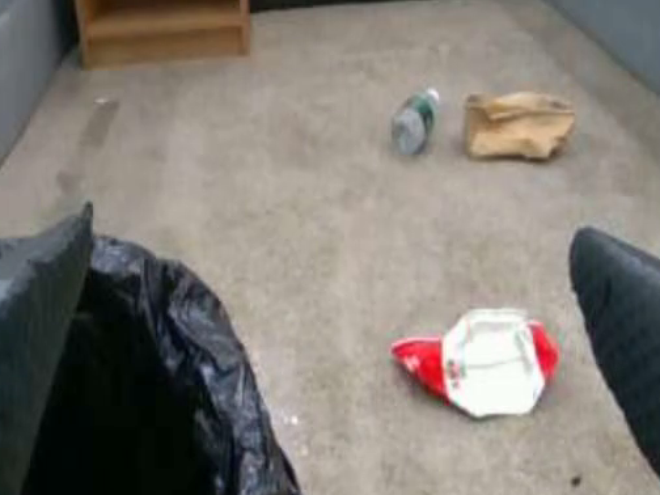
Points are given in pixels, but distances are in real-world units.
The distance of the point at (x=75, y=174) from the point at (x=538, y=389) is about 0.791 metres.
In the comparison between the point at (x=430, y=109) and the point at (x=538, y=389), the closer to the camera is the point at (x=538, y=389).
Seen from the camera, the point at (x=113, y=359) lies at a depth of 0.327 metres.
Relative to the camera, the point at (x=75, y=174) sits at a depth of 1.073 metres.
